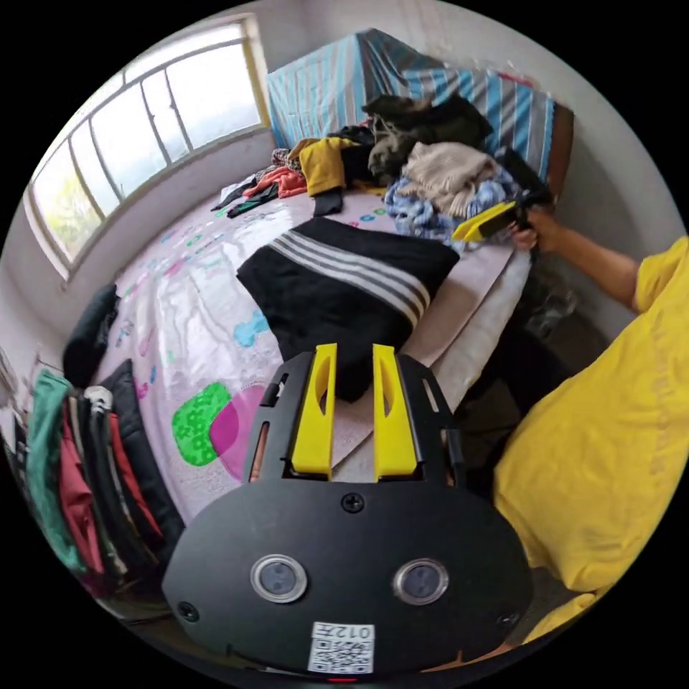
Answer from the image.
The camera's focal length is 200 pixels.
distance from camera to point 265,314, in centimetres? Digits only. 29.2
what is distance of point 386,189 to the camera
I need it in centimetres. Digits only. 54.9
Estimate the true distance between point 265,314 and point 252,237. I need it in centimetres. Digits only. 39.0
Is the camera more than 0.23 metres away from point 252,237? yep
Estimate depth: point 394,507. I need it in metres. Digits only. 0.045
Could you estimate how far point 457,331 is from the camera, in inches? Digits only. 10.3
